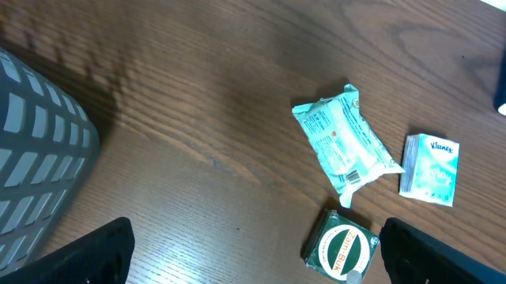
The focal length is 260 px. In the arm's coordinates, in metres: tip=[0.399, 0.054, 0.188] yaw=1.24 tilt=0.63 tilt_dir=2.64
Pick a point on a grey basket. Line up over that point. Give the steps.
Grey basket: at (50, 145)
Spot straight below the gripper: (232, 200)
Offset right in the image ≈ -0.134 m
Offset up in the image ≈ 0.044 m
Image right, in the arm's axes = (cos(yaw), sin(yaw)) = (cos(1.24), sin(1.24)) = (0.325, 0.946)
Image up, in the arm's axes = (-sin(yaw), cos(yaw)) = (-0.946, 0.325)
Move = offset right × image right + offset up × image up = -0.134 × (0.325, 0.946) + 0.044 × (-0.946, 0.325) = (-0.085, -0.112) m
Target = tip + move = (0.399, 0.054) + (-0.085, -0.112) = (0.314, -0.058) m
Length of the move = √((-0.085)² + (-0.112)²) = 0.141 m
Lined up before the move (within 0.02 m)? 0.141 ≥ 0.02, so no
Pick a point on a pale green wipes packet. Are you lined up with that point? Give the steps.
Pale green wipes packet: at (356, 160)
Spot straight below the gripper: (232, 200)
Offset right in the image ≈ 0.128 m
Offset up in the image ≈ 0.044 m
Image right, in the arm's axes = (cos(yaw), sin(yaw)) = (cos(1.24), sin(1.24)) = (0.325, 0.946)
Image up, in the arm's axes = (-sin(yaw), cos(yaw)) = (-0.946, 0.325)
Move = offset right × image right + offset up × image up = 0.128 × (0.325, 0.946) + 0.044 × (-0.946, 0.325) = (0.000, 0.135) m
Target = tip + move = (0.399, 0.054) + (0.000, 0.135) = (0.399, 0.189) m
Length of the move = √(0.000² + 0.135²) = 0.135 m
Lined up (within 0.02 m)? 0.135 ≥ 0.02, so no
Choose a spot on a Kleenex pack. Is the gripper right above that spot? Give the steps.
Kleenex pack: at (431, 152)
Spot straight below the gripper: (232, 200)
Offset right in the image ≈ 0.220 m
Offset up in the image ≈ 0.055 m
Image right, in the arm's axes = (cos(yaw), sin(yaw)) = (cos(1.24), sin(1.24)) = (0.325, 0.946)
Image up, in the arm's axes = (-sin(yaw), cos(yaw)) = (-0.946, 0.325)
Move = offset right × image right + offset up × image up = 0.220 × (0.325, 0.946) + 0.055 × (-0.946, 0.325) = (0.019, 0.226) m
Target = tip + move = (0.399, 0.054) + (0.019, 0.226) = (0.418, 0.280) m
Length of the move = √(0.019² + 0.226²) = 0.227 m
Lined up (within 0.02 m)? 0.227 ≥ 0.02, so no
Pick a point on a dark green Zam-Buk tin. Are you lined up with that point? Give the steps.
Dark green Zam-Buk tin: at (340, 248)
Spot straight below the gripper: (232, 200)
Offset right in the image ≈ 0.112 m
Offset up in the image ≈ -0.047 m
Image right, in the arm's axes = (cos(yaw), sin(yaw)) = (cos(1.24), sin(1.24)) = (0.325, 0.946)
Image up, in the arm's axes = (-sin(yaw), cos(yaw)) = (-0.946, 0.325)
Move = offset right × image right + offset up × image up = 0.112 × (0.325, 0.946) + (-0.047) × (-0.946, 0.325) = (0.081, 0.091) m
Target = tip + move = (0.399, 0.054) + (0.081, 0.091) = (0.480, 0.145) m
Length of the move = √(0.081² + 0.091²) = 0.122 m
Lined up (within 0.02 m)? 0.122 ≥ 0.02, so no
